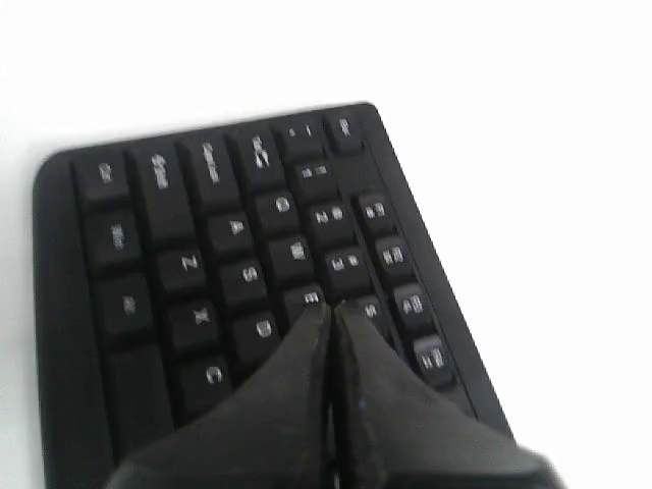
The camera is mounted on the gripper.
Query: How far do the fingertips need to slide left or right to match up with the keyboard seen at (186, 245) in cm? Return JSON. Use signs: + is left.
Result: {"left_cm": 5.0}
Query: Measure how far the keyboard seen at (186, 245) sits above or below the gripper's centerline in the wrist view. [cm] Return JSON. Use signs: + is up.
Result: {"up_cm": 0.4}
Query: gripper pushed 10 centimeters where it points... still short of the keyboard seen at (186, 245)? Return JSON.
Result: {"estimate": false}
